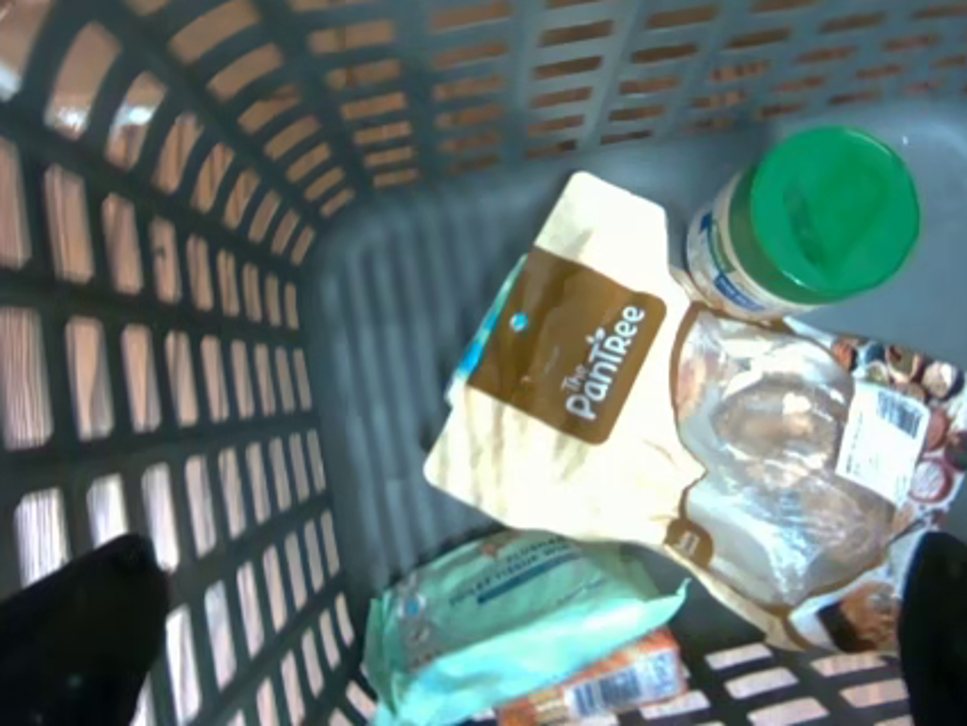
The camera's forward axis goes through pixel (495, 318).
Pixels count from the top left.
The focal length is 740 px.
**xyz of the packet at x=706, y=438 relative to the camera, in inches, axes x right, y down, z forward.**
(3.6, 2.0, 12.6)

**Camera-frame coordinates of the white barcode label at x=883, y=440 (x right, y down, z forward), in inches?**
(6.8, 2.1, 12.7)

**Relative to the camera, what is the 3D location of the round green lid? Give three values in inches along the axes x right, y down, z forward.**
(5.0, -1.8, 10.9)

